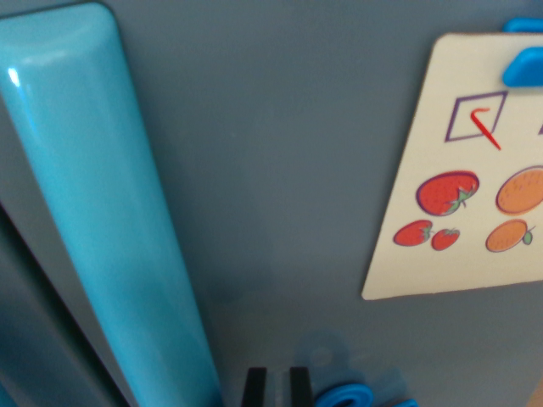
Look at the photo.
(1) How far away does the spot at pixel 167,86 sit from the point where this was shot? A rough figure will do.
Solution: 10 cm
